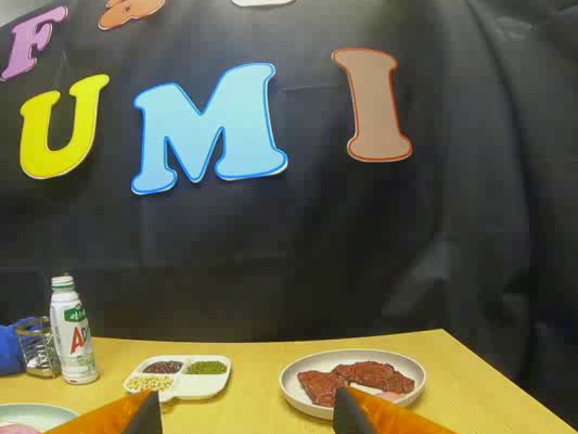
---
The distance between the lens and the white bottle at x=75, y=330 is 44.9cm.
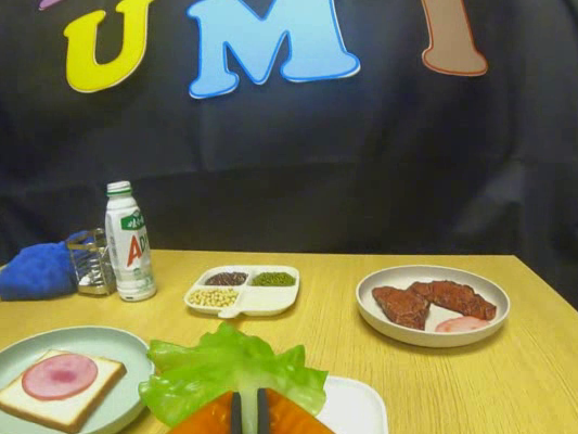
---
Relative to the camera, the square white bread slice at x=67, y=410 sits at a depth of 19.4cm.
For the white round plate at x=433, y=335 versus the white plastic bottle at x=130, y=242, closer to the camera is the white round plate.
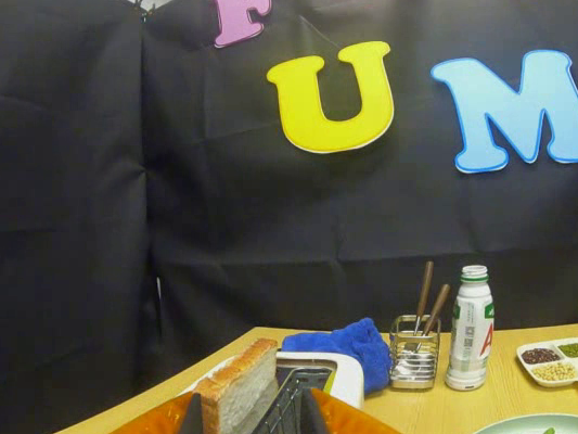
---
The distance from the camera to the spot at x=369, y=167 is 73.8cm.
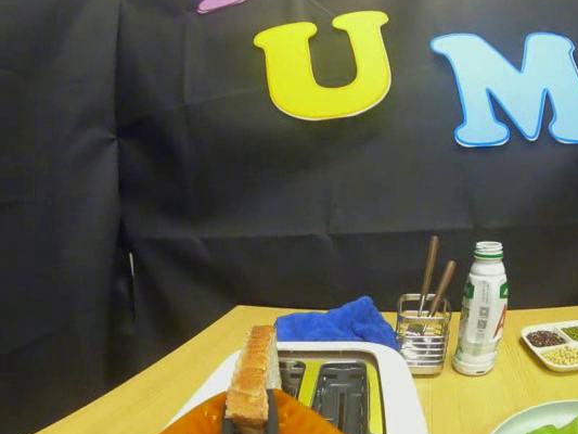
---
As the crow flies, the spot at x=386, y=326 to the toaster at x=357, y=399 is 32.1cm.
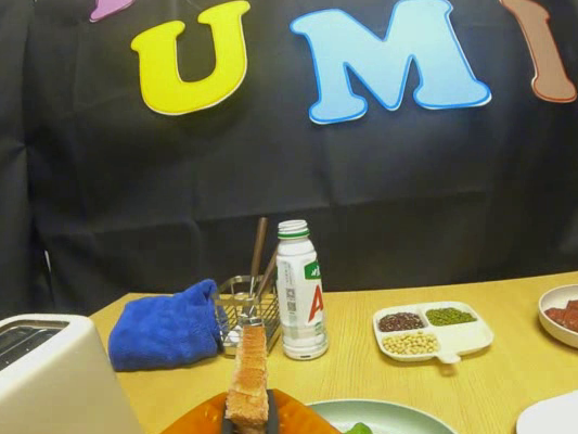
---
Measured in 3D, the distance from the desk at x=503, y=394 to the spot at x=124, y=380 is 46.5cm.
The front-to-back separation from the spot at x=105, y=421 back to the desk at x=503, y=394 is 8.9cm.
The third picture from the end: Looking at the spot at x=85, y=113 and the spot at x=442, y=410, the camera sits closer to the spot at x=442, y=410.
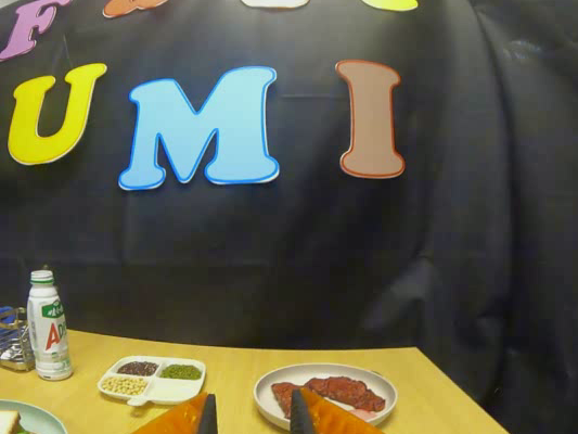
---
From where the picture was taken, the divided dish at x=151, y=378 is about 45.6cm away.
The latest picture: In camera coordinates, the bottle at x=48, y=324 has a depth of 41.9cm.
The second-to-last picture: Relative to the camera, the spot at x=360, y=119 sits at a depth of 63.1cm.
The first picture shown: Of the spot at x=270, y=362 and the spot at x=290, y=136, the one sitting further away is the spot at x=290, y=136.
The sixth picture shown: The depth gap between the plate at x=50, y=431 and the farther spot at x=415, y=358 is 35.1cm.
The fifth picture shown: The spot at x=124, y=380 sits 37.3cm from the camera.
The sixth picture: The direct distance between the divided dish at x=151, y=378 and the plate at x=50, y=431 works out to 22.1cm.
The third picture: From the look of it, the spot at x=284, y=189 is 81.0cm from the camera.
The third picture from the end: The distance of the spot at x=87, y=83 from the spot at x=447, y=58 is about 85.0cm.
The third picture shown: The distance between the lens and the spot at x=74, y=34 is 70.8cm.
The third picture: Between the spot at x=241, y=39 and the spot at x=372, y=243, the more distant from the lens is the spot at x=241, y=39.
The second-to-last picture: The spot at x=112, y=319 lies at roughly 61.4cm from the camera.
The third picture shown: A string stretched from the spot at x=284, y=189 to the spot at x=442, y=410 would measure 61.7cm.
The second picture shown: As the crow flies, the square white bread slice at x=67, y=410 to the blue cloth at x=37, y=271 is 39.5cm.
